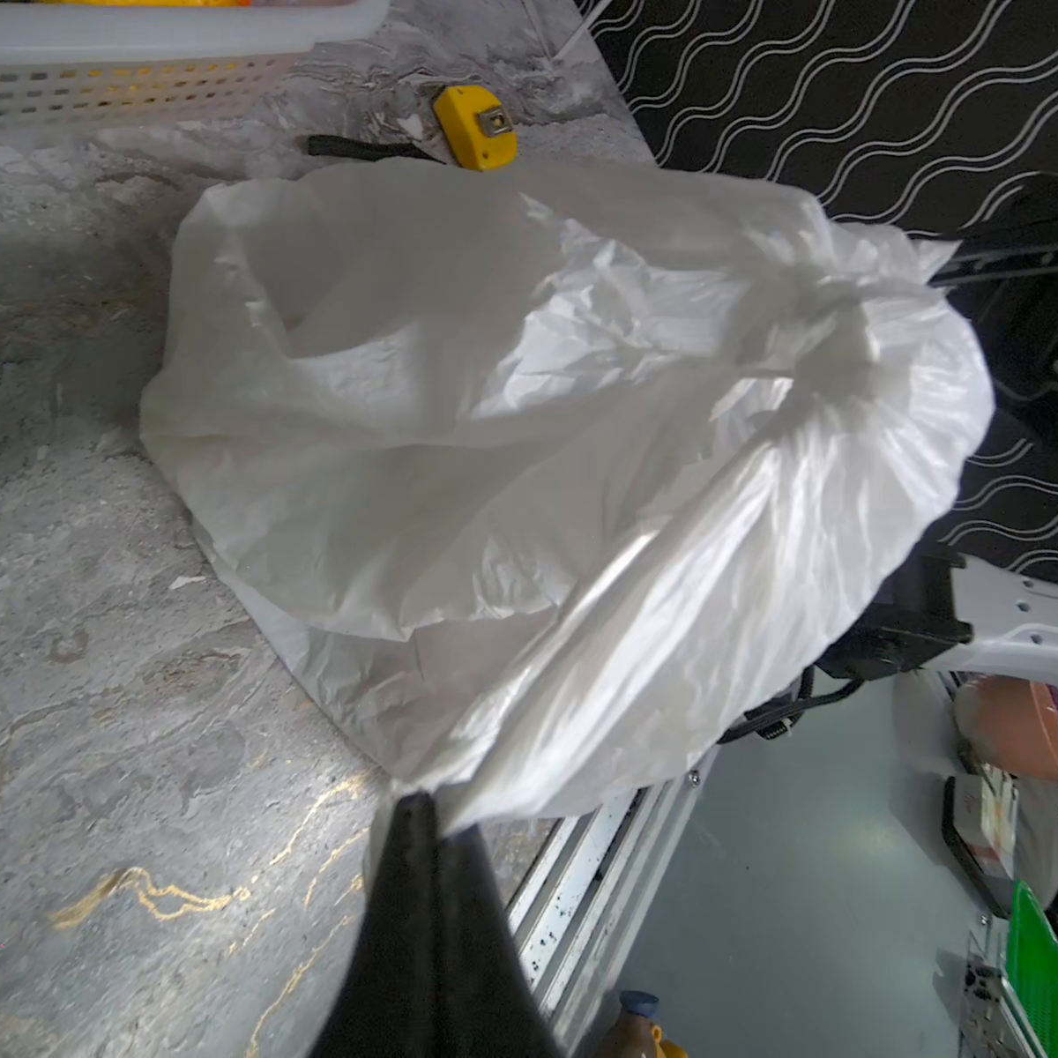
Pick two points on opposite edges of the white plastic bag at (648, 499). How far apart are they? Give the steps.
Physical size ≈ 26.3 cm
Opposite edges: (176, 487), (947, 508)
Size in pixels = √((947 − 176)² + (508 − 487)²) = 771 px
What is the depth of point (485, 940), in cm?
6.4
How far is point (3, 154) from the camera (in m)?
0.269
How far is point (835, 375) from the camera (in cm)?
11.7
